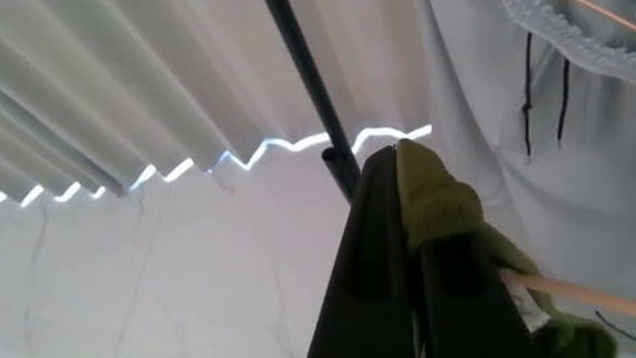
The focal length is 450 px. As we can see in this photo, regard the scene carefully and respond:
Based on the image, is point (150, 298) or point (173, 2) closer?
point (173, 2)

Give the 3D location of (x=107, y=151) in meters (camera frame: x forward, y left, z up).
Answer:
(1.688, 0.759, 0.101)

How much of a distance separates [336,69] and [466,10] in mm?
860

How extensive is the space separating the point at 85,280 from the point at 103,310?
0.165m

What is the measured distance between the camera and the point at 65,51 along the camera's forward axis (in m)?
1.315

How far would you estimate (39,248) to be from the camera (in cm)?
178.3

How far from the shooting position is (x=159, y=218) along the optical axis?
5.505ft

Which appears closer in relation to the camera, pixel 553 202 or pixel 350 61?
pixel 553 202

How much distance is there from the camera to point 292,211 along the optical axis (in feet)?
4.934

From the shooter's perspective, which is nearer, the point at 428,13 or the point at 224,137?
the point at 428,13

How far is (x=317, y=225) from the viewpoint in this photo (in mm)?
1440

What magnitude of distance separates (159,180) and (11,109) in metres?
0.525

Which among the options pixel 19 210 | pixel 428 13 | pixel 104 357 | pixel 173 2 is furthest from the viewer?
pixel 19 210

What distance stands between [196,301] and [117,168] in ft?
2.190

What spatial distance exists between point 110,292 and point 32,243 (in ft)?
1.656

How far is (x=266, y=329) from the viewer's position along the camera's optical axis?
1.291 m

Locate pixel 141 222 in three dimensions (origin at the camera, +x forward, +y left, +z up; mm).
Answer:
(1696, 639, -160)

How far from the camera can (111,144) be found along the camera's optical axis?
1.663 m

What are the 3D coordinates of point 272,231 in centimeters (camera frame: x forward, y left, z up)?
(148.6, 14.6, -17.1)

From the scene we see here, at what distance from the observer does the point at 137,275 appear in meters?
1.553

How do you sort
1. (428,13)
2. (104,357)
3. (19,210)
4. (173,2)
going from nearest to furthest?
1. (428,13)
2. (173,2)
3. (104,357)
4. (19,210)

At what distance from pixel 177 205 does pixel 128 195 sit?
9.99 inches

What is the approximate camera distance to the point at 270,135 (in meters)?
1.599
